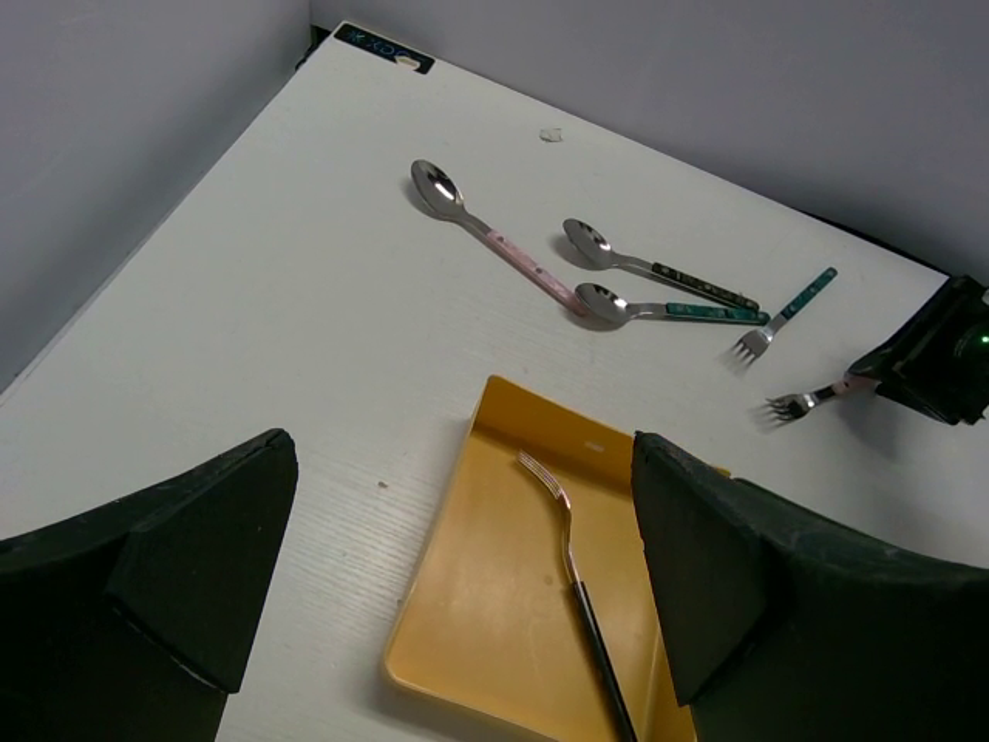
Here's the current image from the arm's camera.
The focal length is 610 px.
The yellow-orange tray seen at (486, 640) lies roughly 286 mm from the fingertips.
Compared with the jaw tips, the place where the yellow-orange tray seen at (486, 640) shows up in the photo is lower.
